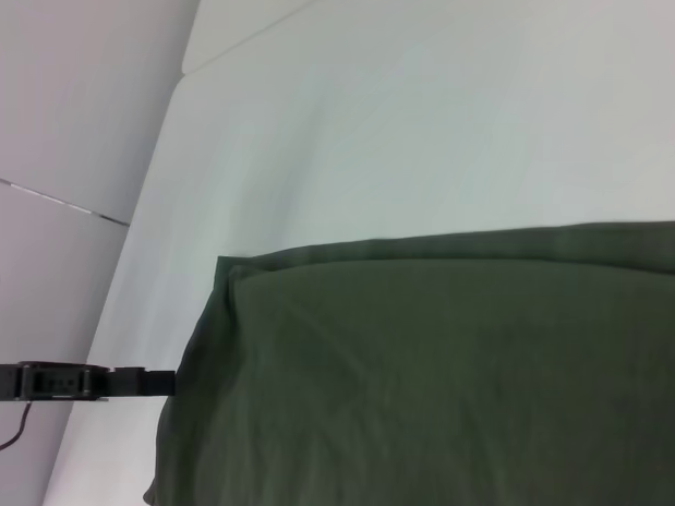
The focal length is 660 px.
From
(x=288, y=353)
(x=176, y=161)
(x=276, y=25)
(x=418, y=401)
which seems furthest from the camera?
(x=176, y=161)

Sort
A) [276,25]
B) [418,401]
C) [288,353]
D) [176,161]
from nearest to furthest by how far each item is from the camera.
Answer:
[418,401] → [288,353] → [276,25] → [176,161]

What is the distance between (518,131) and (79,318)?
709 millimetres

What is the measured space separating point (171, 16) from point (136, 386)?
612 millimetres

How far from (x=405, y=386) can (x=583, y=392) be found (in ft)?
0.361

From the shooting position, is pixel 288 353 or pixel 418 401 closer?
pixel 418 401

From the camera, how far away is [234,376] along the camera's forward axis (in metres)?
0.490

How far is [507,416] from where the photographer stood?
290mm

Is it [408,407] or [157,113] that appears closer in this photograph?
[408,407]

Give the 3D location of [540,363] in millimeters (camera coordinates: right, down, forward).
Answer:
(86, 47, 282)

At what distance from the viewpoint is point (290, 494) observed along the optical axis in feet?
1.327

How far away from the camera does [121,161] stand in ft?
2.978

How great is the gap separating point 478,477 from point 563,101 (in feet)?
0.608

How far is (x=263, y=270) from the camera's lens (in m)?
0.507

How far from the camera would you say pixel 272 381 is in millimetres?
454

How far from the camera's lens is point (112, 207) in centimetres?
90.6

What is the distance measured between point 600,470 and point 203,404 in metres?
0.325

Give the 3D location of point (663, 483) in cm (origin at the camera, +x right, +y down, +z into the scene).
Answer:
(11.5, 8.1, 23.4)

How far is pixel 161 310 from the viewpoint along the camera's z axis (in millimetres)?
686

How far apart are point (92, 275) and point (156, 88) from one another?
27.1cm

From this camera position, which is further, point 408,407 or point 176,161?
point 176,161

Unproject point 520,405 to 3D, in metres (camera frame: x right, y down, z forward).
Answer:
(0.079, 0.066, 0.286)

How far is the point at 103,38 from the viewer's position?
885 mm
